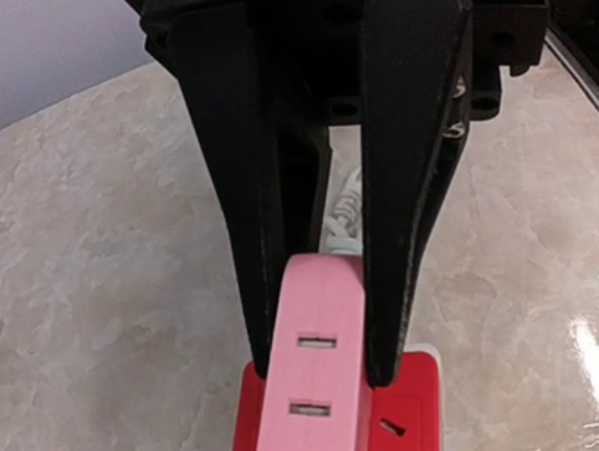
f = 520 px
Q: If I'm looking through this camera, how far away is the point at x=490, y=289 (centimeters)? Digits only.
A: 24.4
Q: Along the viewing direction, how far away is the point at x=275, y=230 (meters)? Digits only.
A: 0.104
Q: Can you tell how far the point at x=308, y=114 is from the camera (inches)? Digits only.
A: 5.1
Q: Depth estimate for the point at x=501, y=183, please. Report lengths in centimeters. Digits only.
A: 28.3
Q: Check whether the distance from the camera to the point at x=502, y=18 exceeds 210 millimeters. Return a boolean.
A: false
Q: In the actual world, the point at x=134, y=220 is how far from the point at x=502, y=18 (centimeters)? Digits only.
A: 29.8
